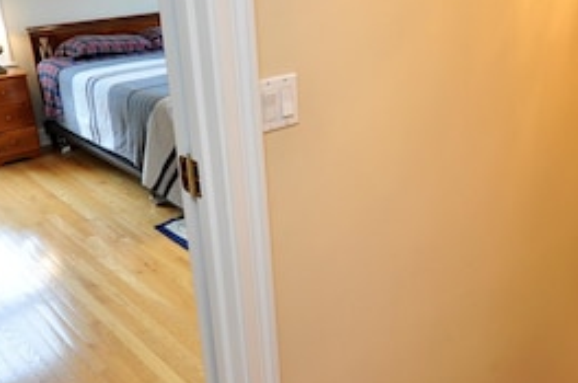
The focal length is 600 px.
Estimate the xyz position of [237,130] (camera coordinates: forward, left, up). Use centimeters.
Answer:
(112, 9, 12)

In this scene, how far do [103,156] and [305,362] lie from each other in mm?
3432

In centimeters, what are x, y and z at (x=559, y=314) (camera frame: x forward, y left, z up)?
(230, -107, -48)

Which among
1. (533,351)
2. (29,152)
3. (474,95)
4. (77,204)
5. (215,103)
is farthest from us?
(29,152)

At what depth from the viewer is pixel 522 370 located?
7.30 ft

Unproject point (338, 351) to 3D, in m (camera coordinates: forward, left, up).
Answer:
(1.49, -0.13, -0.39)

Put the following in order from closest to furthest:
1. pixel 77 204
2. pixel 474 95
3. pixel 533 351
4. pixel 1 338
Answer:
pixel 474 95
pixel 533 351
pixel 1 338
pixel 77 204

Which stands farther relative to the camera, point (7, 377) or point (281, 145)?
point (7, 377)

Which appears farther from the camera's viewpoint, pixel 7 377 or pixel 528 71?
pixel 7 377

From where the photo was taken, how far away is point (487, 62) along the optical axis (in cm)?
155

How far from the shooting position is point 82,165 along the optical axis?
4.81 m

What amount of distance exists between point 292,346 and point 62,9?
4.58m

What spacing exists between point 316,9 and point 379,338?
0.87 m

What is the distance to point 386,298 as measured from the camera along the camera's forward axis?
1.54m

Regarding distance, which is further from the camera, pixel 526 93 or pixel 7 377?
pixel 7 377

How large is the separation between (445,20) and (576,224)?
3.97 ft

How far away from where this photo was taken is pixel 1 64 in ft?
16.2

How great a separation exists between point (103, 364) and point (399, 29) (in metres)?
1.80

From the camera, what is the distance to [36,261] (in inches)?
129

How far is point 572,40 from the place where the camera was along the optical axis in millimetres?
1811

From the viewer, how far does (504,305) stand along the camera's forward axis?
78.5 inches

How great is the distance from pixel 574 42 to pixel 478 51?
53 cm

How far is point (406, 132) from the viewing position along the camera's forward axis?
142 centimetres
